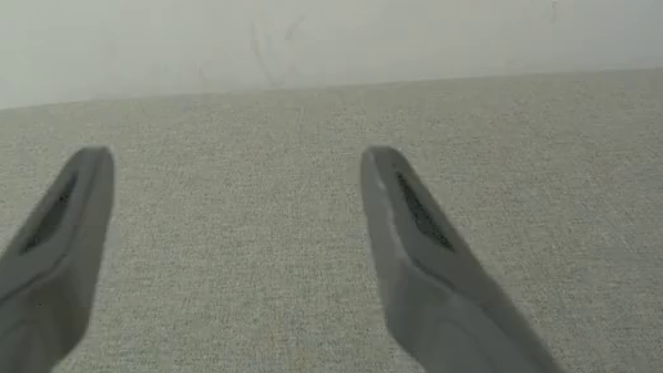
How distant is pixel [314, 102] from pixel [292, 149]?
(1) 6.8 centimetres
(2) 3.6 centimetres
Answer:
(1) 6.8 centimetres
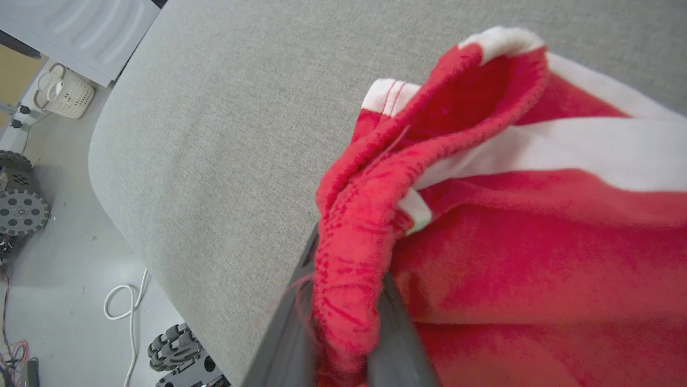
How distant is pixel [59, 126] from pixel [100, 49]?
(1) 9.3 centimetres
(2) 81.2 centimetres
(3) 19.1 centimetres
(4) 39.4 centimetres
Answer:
(2) 81.2 centimetres
